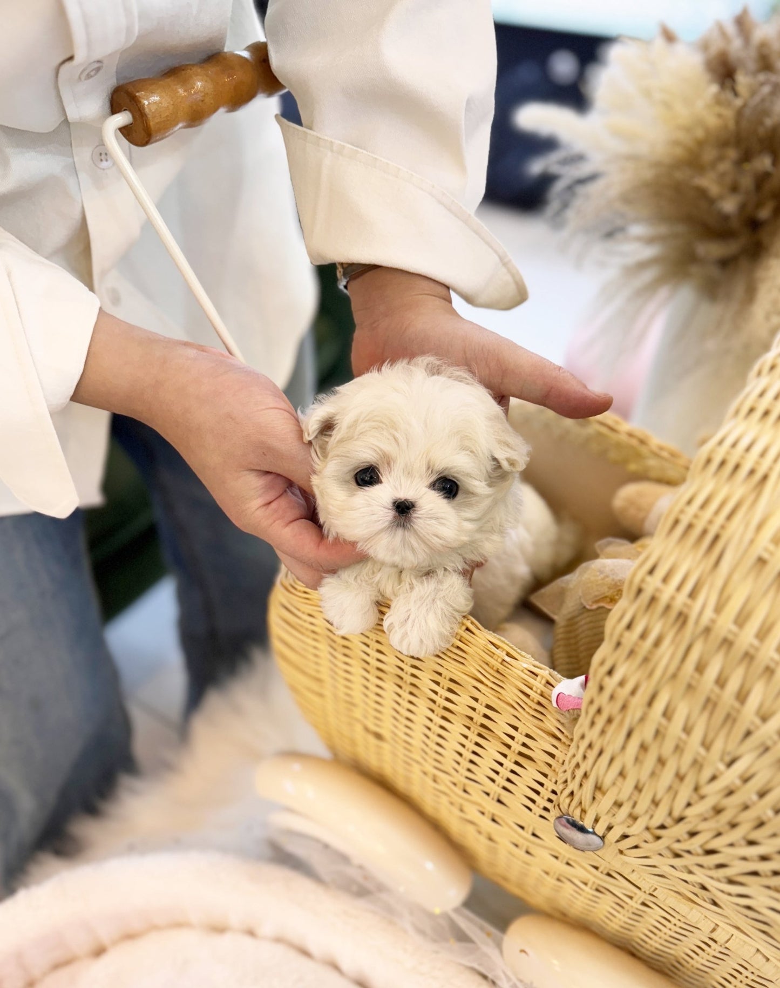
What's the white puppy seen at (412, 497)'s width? 0.088 m
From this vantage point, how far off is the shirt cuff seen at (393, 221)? 0.537 m
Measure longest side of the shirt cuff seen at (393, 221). 0.137 m
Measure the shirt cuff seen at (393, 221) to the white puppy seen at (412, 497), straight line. 0.159 m
